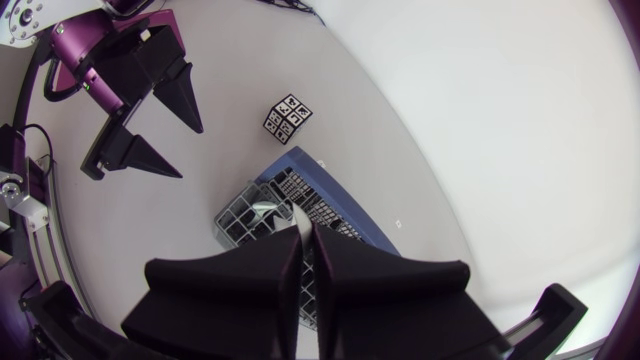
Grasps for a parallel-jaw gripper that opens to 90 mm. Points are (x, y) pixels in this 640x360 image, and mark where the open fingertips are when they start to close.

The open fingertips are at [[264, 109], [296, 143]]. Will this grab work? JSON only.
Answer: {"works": true}

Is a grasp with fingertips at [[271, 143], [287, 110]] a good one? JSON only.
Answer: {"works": false, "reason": "finger_hits_object"}

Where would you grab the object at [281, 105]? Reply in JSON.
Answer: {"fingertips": [[267, 110], [305, 128]]}

